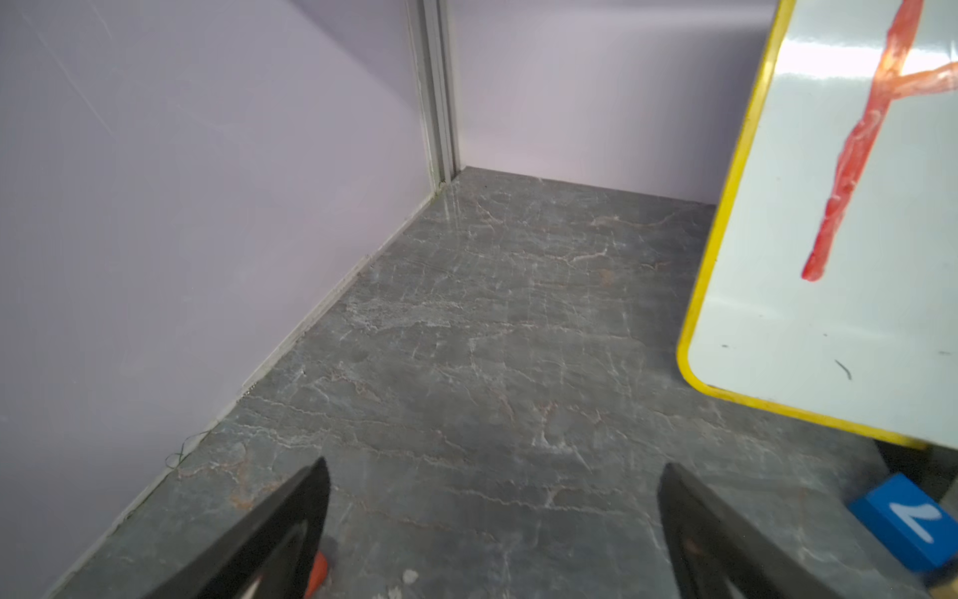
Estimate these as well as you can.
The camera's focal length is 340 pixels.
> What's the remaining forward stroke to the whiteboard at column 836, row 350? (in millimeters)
around 85 millimeters
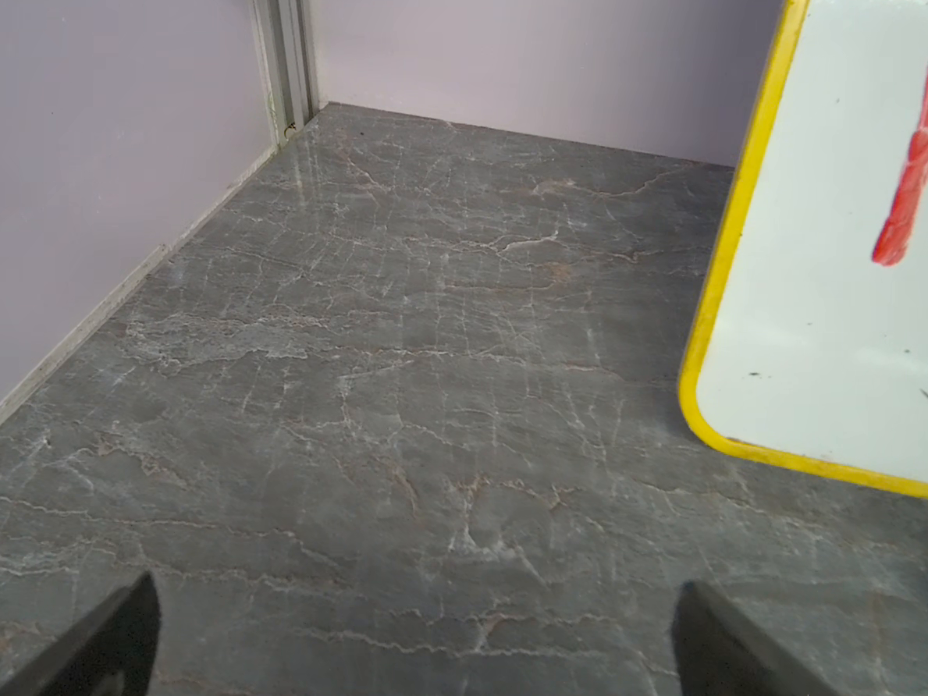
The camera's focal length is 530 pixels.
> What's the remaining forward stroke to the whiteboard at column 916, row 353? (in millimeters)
around 91 millimeters
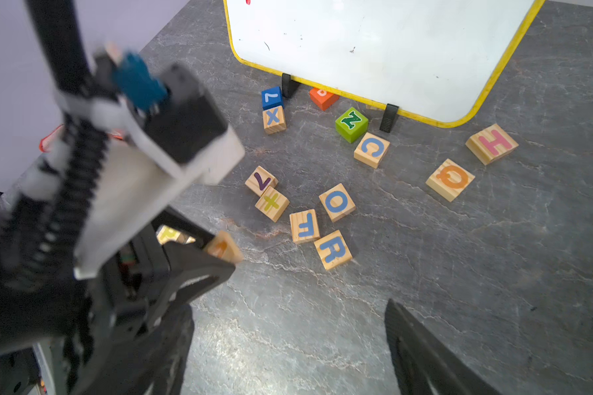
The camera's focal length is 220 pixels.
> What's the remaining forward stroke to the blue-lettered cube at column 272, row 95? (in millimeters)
around 279 millimeters
